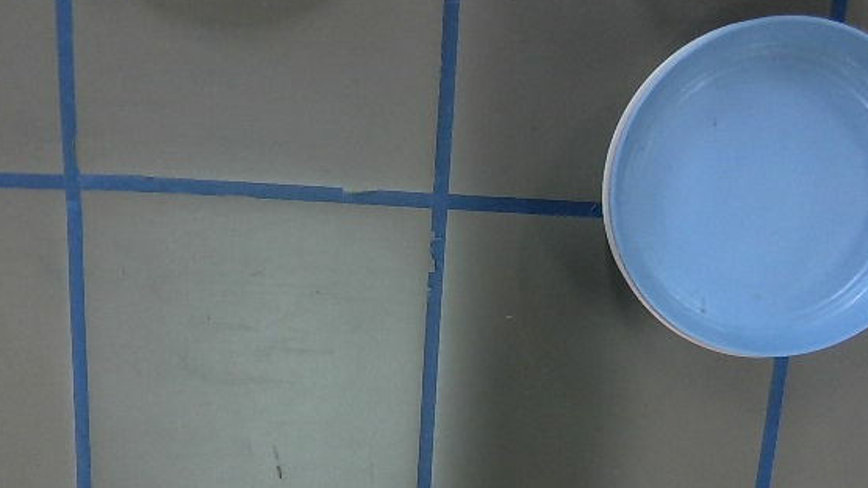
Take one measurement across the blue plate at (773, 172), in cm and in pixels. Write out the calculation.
True span: about 20.3 cm
Opposite edges: (772, 17), (772, 354)
Apparent span = 354 - 17 = 337 px
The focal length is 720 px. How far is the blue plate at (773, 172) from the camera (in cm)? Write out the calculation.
Depth = focal length * true span / apparent span = 720 * 20.3 / 337 = 43.4 cm
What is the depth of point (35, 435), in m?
0.515
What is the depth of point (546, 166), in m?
0.477
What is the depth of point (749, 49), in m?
0.438
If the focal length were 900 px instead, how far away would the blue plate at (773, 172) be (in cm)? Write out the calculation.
Depth = focal length * true span / apparent span = 900 * 20.3 / 337 = 54.2 cm
